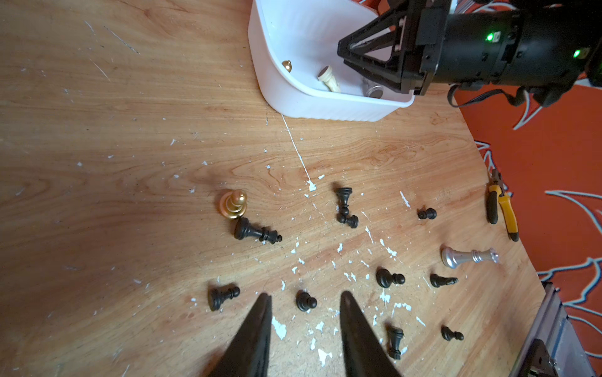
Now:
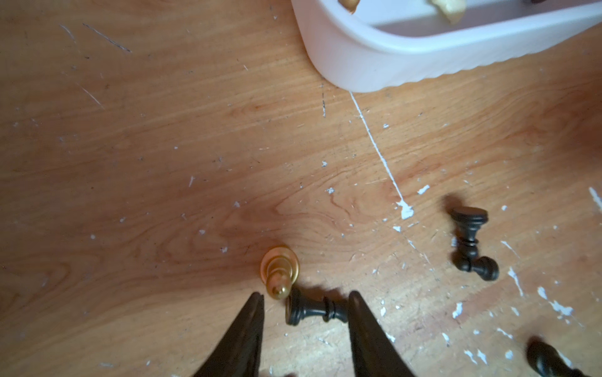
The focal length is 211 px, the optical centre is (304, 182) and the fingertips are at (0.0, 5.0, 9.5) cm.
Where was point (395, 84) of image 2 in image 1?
[307, 116]
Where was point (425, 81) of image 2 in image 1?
[321, 120]
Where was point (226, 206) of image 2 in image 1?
[197, 163]
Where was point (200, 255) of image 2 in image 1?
[173, 192]
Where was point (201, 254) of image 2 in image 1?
[173, 191]
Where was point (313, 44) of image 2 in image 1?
[265, 84]
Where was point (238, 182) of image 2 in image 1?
[207, 149]
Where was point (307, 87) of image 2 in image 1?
[257, 107]
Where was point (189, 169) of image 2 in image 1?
[172, 134]
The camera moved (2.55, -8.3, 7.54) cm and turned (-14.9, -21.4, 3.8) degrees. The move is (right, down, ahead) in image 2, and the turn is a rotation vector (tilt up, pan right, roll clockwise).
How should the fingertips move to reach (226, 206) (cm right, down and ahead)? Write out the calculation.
In image 1: (197, 163)
Lens distortion: small
Corrected for the turn = (197, 163) rotated by (14.9, 21.4, -3.8) degrees = (278, 114)
Shift in y = 114 - 206 = -92 px
Pixels from centre = 114 - 182 = -68 px
Depth = (focal length * move down - pixels from centre * move ahead) / shift = (211 * (-8.3) - (-68) * 7.54) / (-92) = (-1751.3 - (-512.72)) / (-92) = -1238.58 / (-92) = 13.5 cm
Right of the camera = (x - centre x) * depth / focal length = (226 - 304) * 13.5 / 211 = -5.0 cm
Down from the camera = (y - centre y) * depth / focal length = (206 - 182) * 13.5 / 211 = 1.5 cm
From the fingertips = (right, down, depth) - fingertips = (-5.0, 1.5, 13.5) - (0.0, 5.0, 9.5) = (-5.0, -3.5, 4.0) cm
If I closed now, would that point be between the fingertips? no
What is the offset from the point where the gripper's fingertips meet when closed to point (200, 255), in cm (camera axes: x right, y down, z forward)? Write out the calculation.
In image 1: (173, 192)
Lens distortion: small
Corrected for the turn = (173, 192) rotated by (14.9, 21.4, -3.8) degrees = (263, 144)
Shift in y = 144 - 255 = -111 px
Pixels from centre = 144 - 182 = -38 px
Depth = (focal length * move down - pixels from centre * move ahead) / shift = (211 * (-8.3) - (-38) * 7.54) / (-111) = (-1751.3 - (-286.52)) / (-111) = -1464.78 / (-111) = 13.2 cm
Right of the camera: about -6.5 cm
Down from the camera: about 4.3 cm
From the fingertips = (right, down, depth) - fingertips = (-6.5, 4.3, 13.2) - (0.0, 5.0, 9.5) = (-6.5, -0.7, 3.7) cm
If I closed now, would that point be between the fingertips? no
